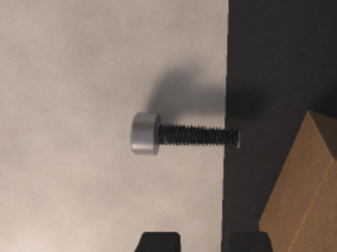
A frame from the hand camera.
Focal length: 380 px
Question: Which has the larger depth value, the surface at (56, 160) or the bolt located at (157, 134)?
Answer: The surface at (56, 160) sits farther back.

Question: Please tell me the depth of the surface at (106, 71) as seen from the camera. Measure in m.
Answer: 0.214 m from the camera.

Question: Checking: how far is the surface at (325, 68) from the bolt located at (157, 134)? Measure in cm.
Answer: approx 9.5 cm

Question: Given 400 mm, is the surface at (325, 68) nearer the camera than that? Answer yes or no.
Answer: yes

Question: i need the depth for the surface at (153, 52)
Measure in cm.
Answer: I'd say 20.6 cm.

